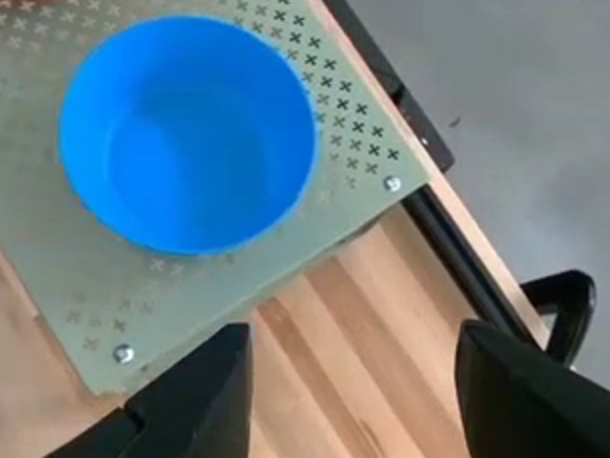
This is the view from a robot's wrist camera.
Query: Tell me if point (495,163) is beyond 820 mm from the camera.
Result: yes
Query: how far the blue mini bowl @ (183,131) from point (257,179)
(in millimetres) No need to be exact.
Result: 48
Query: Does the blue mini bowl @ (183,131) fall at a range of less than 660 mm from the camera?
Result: yes
